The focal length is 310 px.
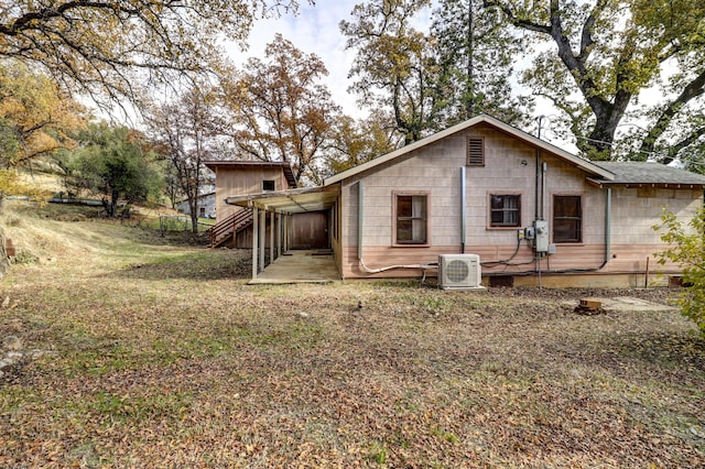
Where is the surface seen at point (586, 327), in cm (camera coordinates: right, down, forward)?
(394, 157, 518)

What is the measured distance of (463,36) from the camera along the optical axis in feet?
61.0

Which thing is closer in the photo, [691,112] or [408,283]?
[408,283]

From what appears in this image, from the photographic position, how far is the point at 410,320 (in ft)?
18.1

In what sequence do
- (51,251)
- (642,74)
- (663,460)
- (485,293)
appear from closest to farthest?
(663,460), (485,293), (51,251), (642,74)

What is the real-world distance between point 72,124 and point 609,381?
2153 cm

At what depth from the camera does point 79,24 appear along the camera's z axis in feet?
19.0

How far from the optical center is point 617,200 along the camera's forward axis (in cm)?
866

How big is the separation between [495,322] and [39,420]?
5952mm

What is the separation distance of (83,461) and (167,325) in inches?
119

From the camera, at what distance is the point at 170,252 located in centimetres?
1442

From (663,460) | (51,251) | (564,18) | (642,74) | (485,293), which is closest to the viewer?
(663,460)

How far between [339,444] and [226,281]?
711 centimetres

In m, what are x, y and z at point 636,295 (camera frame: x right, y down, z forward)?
(7.10, 1.53, 7.70)

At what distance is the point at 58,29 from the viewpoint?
18.8 feet

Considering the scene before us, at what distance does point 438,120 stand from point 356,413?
63.3 feet

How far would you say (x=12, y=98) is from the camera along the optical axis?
12.6 m

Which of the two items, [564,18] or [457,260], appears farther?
[564,18]

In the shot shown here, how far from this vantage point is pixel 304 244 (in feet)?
61.7

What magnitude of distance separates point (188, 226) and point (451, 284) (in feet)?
80.2

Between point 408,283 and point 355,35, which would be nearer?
point 408,283

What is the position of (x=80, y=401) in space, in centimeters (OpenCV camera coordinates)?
(-255, 157, 289)

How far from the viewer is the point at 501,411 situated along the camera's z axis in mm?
2795
